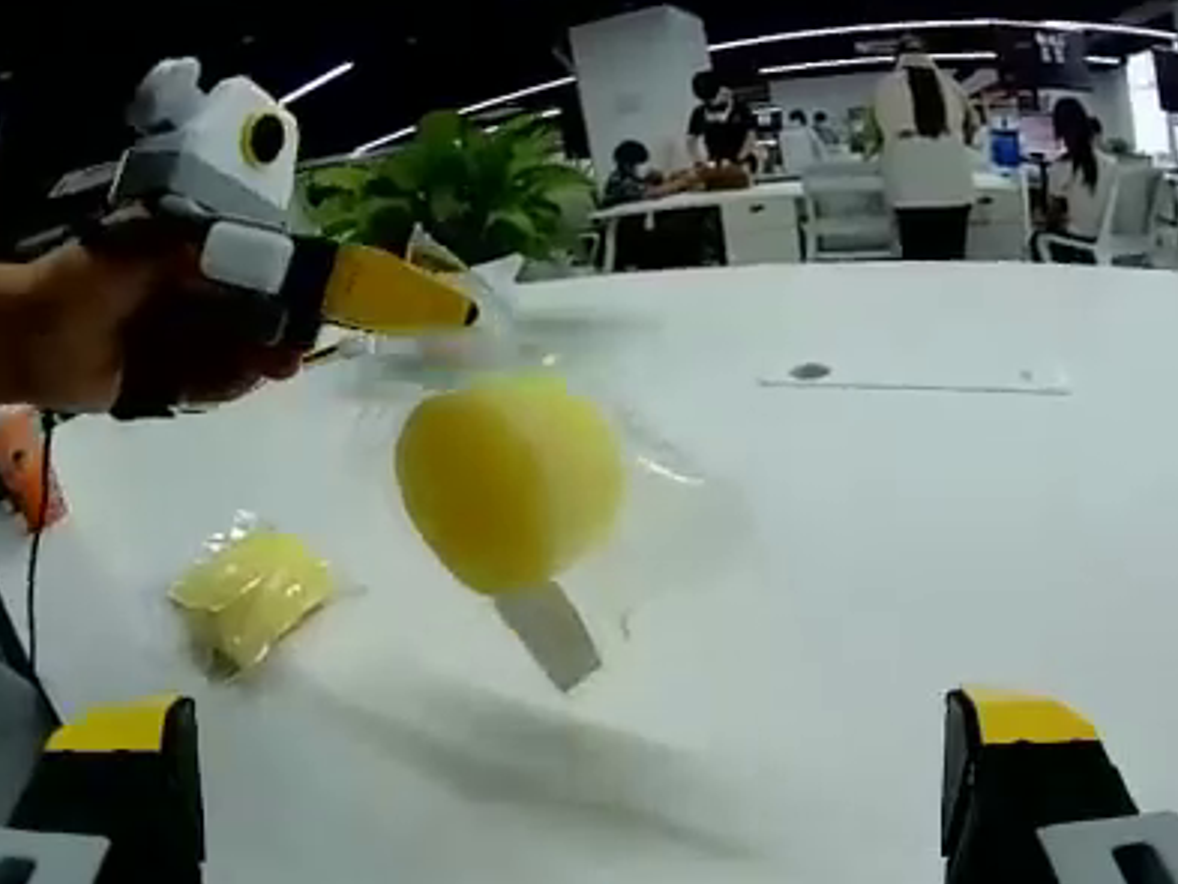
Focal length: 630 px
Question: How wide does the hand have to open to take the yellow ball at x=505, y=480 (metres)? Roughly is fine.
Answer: 0.07 metres

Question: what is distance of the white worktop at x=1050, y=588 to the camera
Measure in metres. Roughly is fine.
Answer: 0.24 metres

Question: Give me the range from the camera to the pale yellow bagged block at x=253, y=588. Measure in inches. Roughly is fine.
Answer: 13 inches

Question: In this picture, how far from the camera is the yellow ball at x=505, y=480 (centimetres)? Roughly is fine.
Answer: 19 centimetres

